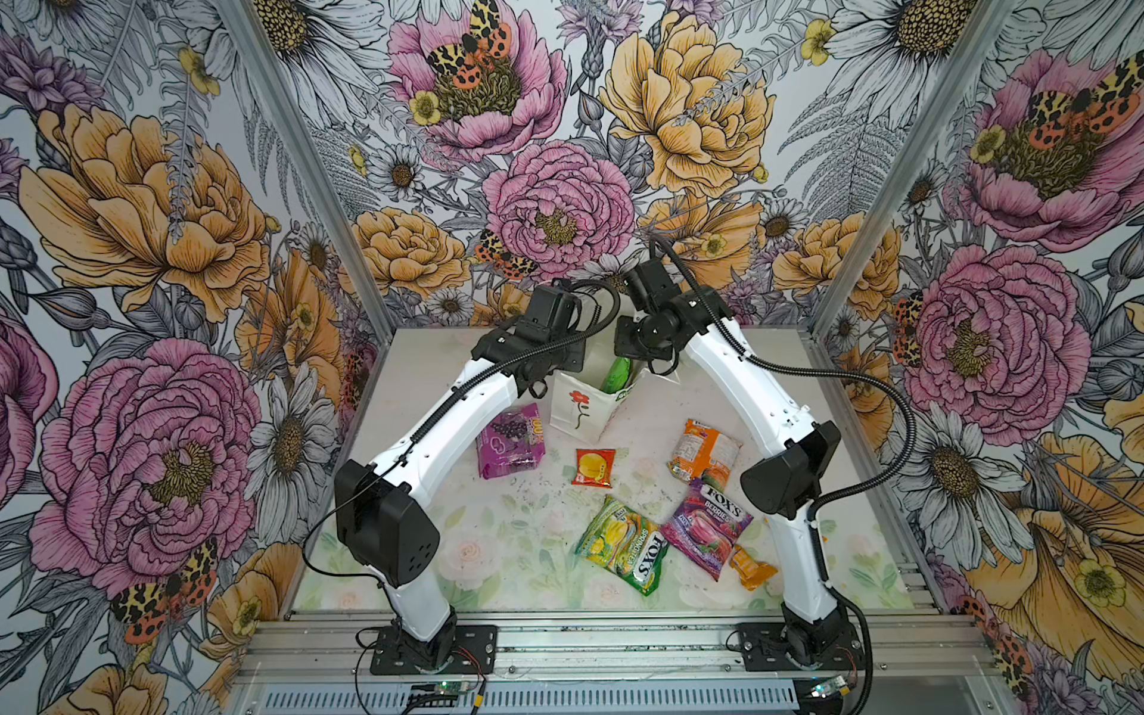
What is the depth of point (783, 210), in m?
1.015
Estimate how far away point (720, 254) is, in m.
1.097
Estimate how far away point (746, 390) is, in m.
0.559
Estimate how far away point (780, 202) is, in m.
1.001
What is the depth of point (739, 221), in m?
1.027
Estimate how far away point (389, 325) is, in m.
1.225
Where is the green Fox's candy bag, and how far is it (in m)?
(618, 538), 0.846 m
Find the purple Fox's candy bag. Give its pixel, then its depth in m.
(705, 528), 0.859 m
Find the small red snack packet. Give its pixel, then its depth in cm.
(594, 468), 94.6 cm
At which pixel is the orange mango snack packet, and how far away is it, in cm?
(703, 452), 95.3 cm
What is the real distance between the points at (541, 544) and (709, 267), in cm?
75.7
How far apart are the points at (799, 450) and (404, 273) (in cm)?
97.5
